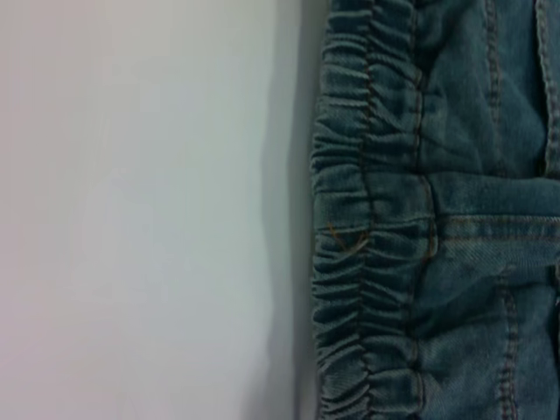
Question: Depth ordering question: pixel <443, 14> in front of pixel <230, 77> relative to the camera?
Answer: nope

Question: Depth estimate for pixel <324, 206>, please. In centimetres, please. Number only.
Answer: 19.1

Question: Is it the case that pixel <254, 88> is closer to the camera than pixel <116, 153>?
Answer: nope

